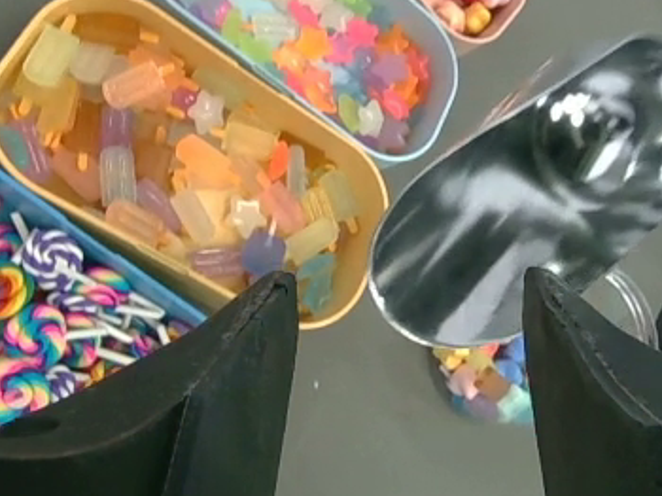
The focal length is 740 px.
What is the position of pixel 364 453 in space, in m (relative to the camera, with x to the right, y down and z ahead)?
(0.019, 0.110, 0.408)

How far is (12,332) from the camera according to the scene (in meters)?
0.31

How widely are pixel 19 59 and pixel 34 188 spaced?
6.2 cm

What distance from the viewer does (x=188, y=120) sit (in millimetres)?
366

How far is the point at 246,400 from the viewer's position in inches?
4.30

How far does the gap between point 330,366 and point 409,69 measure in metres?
0.18

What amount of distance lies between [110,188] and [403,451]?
0.21 m

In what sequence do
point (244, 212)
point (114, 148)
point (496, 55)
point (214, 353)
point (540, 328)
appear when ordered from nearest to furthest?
point (214, 353) → point (540, 328) → point (114, 148) → point (244, 212) → point (496, 55)

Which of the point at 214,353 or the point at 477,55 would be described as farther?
the point at 477,55

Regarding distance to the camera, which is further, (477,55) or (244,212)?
(477,55)

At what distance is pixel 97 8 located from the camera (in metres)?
0.34

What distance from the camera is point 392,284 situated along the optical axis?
175 mm

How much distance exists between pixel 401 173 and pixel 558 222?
26.0cm

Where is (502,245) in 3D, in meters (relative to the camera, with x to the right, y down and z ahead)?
(0.043, -0.001, 0.184)

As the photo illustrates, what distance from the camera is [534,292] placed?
0.14 meters

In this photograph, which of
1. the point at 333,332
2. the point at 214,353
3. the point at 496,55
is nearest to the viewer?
the point at 214,353

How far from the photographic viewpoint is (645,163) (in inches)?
7.55

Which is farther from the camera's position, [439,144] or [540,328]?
[439,144]

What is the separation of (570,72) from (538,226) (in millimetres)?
40

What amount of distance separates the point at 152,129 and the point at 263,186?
0.06 metres

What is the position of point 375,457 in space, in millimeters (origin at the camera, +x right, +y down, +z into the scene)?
(25, 113, 411)

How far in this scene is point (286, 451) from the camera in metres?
0.39

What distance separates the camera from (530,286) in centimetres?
13.7
